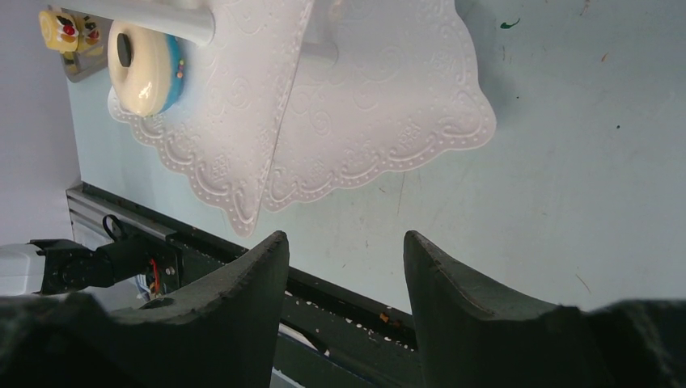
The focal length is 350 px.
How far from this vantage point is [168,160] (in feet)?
0.806

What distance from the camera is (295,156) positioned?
36.2 cm

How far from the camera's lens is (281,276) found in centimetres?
13.5

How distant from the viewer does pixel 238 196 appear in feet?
0.708

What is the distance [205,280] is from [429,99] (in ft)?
0.764

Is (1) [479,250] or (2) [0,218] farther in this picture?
(2) [0,218]

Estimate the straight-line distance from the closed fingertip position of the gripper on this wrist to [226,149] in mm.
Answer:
118

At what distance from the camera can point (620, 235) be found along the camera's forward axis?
0.230m

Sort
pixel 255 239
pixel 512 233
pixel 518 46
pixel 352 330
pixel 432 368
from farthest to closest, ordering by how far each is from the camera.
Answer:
pixel 255 239 > pixel 352 330 > pixel 512 233 > pixel 518 46 > pixel 432 368

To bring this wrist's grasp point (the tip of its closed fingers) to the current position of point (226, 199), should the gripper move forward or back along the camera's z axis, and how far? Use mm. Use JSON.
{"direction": "forward", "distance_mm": 70}

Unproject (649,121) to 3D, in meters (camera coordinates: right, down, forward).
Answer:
(0.186, -0.045, 0.211)

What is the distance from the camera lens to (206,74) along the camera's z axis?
0.224m

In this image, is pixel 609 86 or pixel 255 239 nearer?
pixel 609 86

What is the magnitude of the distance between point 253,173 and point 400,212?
153 millimetres

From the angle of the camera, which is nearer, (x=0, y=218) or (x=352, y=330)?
(x=352, y=330)

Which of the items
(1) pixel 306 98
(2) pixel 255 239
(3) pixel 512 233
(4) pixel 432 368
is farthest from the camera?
(2) pixel 255 239

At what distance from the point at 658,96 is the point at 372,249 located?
238mm

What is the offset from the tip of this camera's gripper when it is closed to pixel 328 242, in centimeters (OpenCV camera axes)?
(-1.7, 3.2, 21.9)

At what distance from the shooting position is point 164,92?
22.6 cm

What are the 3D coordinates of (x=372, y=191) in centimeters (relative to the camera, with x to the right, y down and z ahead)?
(2.5, -0.3, 32.7)

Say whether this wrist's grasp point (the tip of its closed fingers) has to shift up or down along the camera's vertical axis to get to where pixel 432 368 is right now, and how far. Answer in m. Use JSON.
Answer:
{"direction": "down", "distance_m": 0.032}

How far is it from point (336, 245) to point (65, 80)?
0.687 meters

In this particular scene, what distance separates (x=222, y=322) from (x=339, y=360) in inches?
14.04

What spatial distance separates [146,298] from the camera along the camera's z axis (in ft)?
2.042

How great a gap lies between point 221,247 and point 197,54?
1.061 feet

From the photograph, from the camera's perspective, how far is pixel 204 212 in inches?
18.86

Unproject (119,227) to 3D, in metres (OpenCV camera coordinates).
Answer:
(-0.398, 0.058, 0.606)
